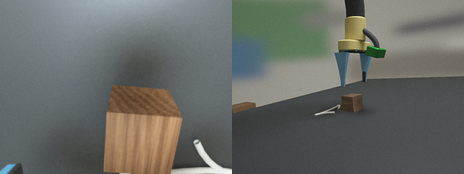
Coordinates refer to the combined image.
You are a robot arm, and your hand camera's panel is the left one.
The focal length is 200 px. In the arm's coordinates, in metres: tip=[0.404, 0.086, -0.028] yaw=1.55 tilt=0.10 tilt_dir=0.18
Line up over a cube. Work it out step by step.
Cube: pixel (141, 130)
Where the gripper would land: (133, 132)
Error right in the picture ≈ 0.005 m
Error up in the picture ≈ 0.000 m
Picture right, in the arm's axes = (cos(yaw), sin(yaw)) = (cos(1.55), sin(1.55)) = (0.021, 1.000)
Picture up, in the arm's axes = (-sin(yaw), cos(yaw)) = (-1.000, 0.021)
Move = error right * picture right + error up * picture up = 0.005 * (0.021, 1.000) + 0.000 * (-1.000, 0.021) = (0.000, 0.005) m
Goal = tip + move = (0.404, 0.086) + (0.000, 0.005) = (0.404, 0.091) m
Distance to move = sqrt(0.000^2 + 0.005^2) = 0.005 m
Already lined up (within 0.02 m)? 0.005 < 0.02, so yes
